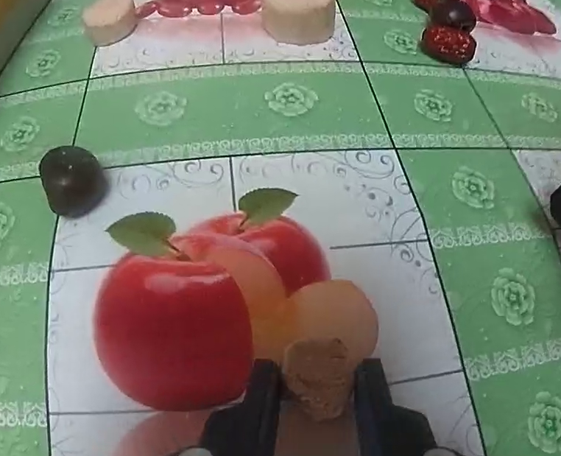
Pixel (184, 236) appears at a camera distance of 15.4 centimeters.
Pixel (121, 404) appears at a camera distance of 12.3 centimeters.
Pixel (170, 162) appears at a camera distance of 17.2 centimeters.
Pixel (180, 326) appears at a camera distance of 13.7 centimeters.
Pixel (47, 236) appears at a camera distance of 15.1 centimeters.
